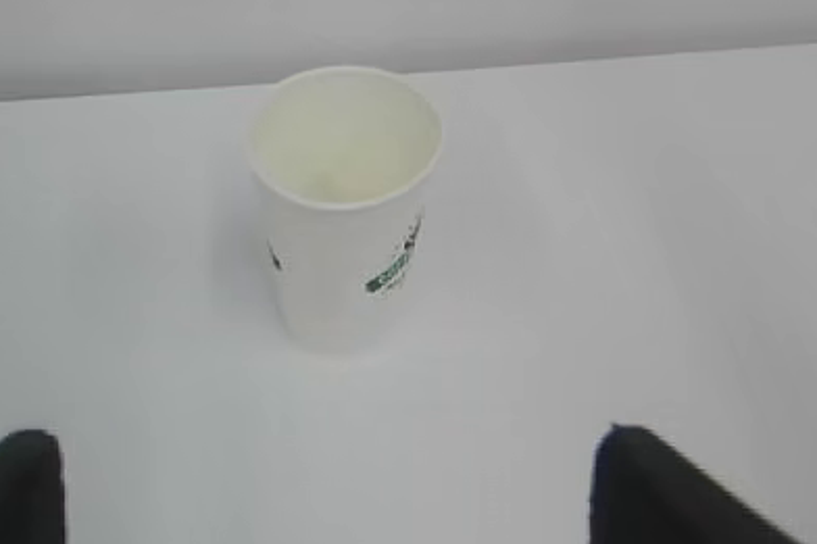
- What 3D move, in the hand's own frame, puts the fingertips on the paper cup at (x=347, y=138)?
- right by 0.013 m, down by 0.056 m, forward by 0.359 m
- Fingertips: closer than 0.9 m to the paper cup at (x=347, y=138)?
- yep
